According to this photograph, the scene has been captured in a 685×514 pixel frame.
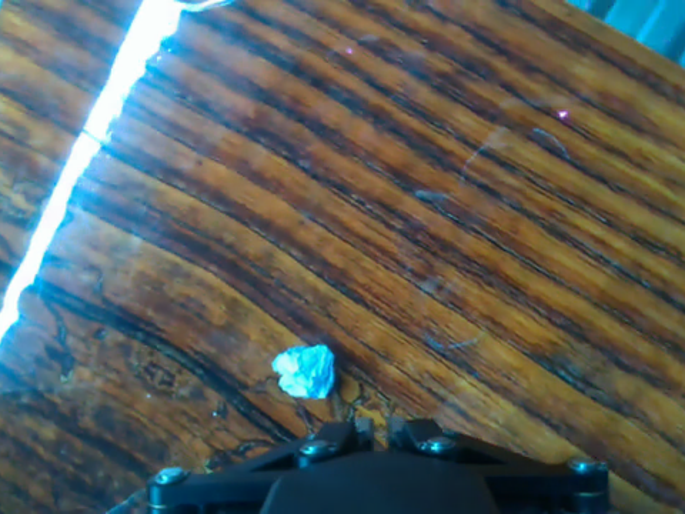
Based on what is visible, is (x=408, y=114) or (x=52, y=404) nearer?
(x=408, y=114)

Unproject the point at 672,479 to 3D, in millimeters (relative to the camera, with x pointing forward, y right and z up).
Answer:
(309, 163, -109)

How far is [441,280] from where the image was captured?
1.049 feet

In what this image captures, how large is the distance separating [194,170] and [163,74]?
1.97 inches

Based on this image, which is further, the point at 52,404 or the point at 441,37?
the point at 52,404

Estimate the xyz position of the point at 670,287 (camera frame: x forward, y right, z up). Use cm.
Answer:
(29.3, 15.3, -1.4)

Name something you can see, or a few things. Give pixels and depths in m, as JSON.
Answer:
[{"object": "crumpled white wad", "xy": [306, 373], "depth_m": 0.343}]

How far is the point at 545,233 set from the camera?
0.303m

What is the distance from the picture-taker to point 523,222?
305mm

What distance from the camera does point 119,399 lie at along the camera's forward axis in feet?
1.243

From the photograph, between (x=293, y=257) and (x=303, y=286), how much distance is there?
0.62 inches

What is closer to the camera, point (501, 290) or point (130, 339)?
point (501, 290)

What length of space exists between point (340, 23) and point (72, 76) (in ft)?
0.480

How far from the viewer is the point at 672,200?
286 millimetres

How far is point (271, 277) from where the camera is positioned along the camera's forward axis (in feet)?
1.123

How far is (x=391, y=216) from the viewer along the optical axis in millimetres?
320

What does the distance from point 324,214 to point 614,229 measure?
0.462 ft

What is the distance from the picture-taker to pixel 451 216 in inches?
12.31
